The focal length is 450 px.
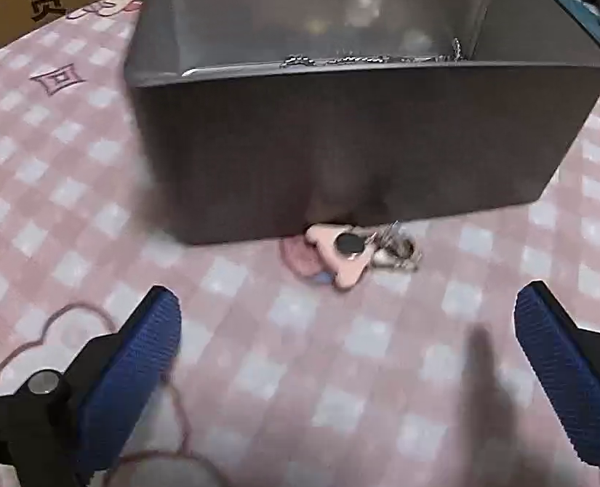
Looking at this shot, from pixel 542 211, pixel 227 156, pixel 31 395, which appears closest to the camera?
pixel 31 395

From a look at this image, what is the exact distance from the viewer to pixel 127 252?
0.145m

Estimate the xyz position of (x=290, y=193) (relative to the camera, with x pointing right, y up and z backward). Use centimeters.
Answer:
(-0.3, 1.5, -13.2)

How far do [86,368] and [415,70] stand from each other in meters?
0.099

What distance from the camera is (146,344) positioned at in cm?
10.2

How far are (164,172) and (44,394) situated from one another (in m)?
0.067

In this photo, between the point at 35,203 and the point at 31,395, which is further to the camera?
the point at 35,203

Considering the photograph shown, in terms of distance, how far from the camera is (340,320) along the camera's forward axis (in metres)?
0.135

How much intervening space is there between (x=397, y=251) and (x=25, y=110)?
0.178 meters

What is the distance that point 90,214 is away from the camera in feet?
0.500

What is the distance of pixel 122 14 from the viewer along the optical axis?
0.727ft

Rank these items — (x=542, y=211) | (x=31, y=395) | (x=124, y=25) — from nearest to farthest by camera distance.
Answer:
(x=31, y=395), (x=542, y=211), (x=124, y=25)

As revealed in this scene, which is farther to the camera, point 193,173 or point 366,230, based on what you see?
point 366,230

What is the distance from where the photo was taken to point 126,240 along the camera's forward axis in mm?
148

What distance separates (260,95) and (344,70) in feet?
0.066

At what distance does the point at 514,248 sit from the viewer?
14.9cm

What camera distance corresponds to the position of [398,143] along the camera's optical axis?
0.391 ft

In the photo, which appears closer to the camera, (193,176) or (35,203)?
(193,176)

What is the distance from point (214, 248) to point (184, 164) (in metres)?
0.040

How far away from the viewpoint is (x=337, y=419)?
0.119 meters

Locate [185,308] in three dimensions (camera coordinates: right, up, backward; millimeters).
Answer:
(-35, -21, -136)

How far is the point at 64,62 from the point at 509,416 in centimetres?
24.7

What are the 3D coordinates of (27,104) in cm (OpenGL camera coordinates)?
(-13.4, 6.0, -18.1)
